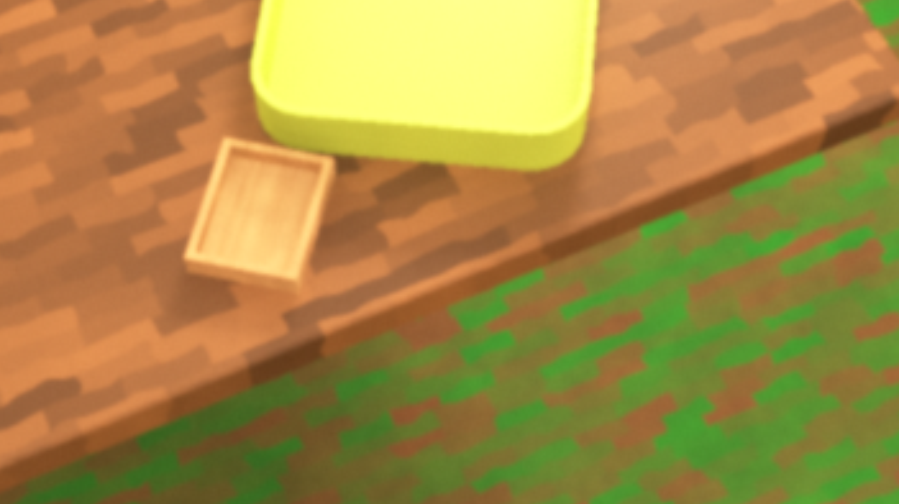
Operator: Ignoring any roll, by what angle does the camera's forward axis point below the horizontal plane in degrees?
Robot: around 59°
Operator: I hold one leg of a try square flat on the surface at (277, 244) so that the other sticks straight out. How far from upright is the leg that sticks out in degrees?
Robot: around 0°
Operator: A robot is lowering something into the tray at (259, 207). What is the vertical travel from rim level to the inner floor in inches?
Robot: around 0.4 in
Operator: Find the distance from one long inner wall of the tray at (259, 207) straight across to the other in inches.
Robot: around 2.2 in
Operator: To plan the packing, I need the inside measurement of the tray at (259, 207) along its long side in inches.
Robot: around 2.9 in
